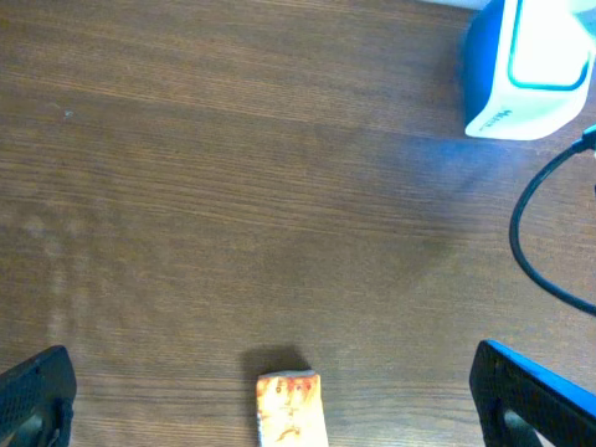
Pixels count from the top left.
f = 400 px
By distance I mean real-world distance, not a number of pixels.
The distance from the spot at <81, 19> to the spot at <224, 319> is 0.316 metres.
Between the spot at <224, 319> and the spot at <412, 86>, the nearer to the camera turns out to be the spot at <224, 319>.
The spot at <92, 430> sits 0.325 metres from the camera.
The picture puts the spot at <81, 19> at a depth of 0.373 metres.
